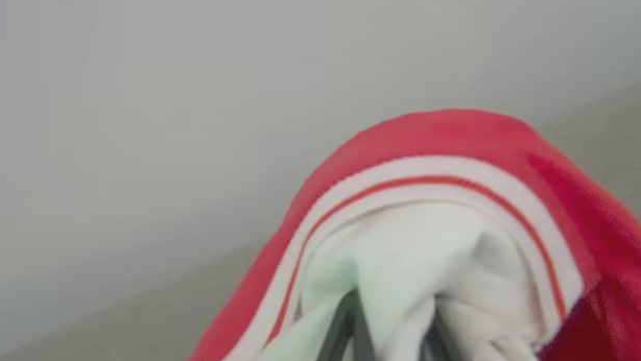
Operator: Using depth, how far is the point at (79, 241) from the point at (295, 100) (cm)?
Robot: 25.2 cm
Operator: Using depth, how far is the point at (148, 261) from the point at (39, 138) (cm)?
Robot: 16.7 cm
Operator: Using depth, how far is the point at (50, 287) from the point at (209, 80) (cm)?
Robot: 25.6 cm
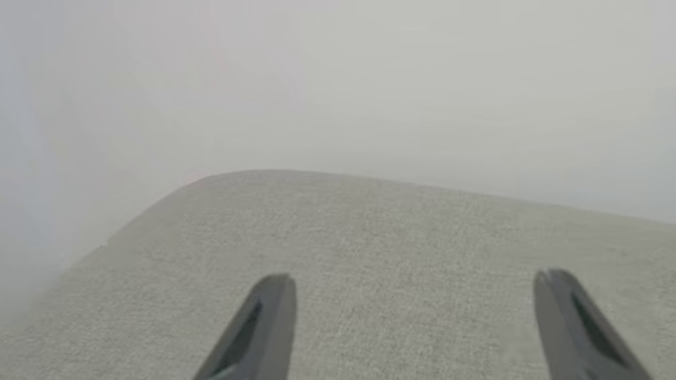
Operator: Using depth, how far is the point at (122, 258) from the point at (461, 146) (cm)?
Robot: 33.9 cm
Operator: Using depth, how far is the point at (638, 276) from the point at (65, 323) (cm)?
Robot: 33.2 cm
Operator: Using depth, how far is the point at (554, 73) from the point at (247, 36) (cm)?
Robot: 30.7 cm
